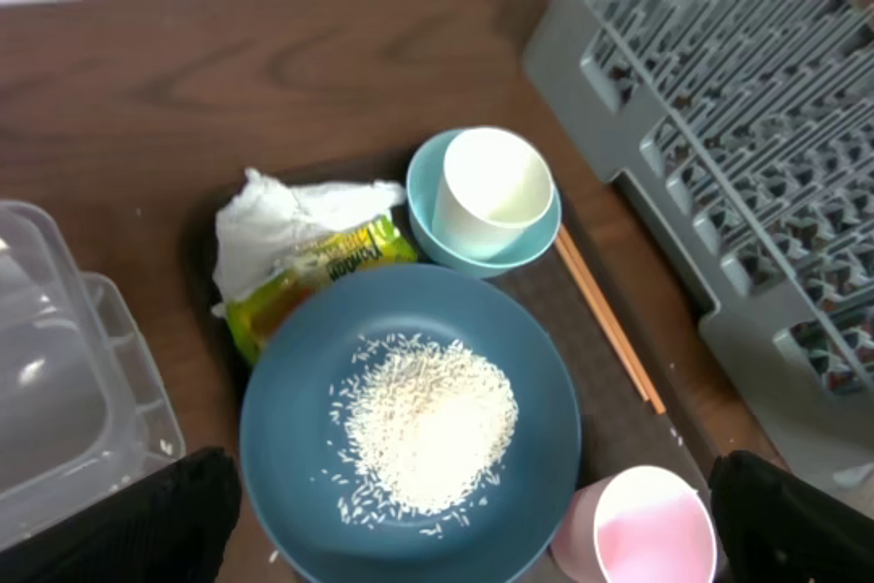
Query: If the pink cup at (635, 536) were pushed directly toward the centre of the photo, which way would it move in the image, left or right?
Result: left
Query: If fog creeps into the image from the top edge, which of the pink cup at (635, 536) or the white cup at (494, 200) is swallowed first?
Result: the white cup
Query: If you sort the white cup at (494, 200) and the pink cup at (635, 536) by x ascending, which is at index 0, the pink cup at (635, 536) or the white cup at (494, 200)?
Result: the white cup
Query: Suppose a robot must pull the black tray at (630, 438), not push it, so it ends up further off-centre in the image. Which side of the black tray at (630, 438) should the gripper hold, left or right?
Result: right
